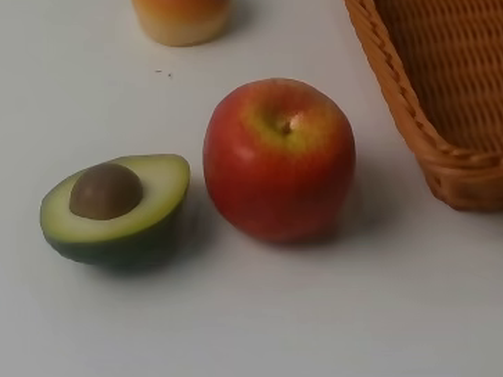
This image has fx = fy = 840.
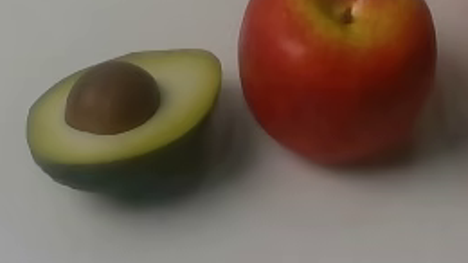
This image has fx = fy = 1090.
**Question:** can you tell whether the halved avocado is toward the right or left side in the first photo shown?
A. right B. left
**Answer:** B

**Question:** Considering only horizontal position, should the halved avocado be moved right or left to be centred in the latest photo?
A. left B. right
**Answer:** B

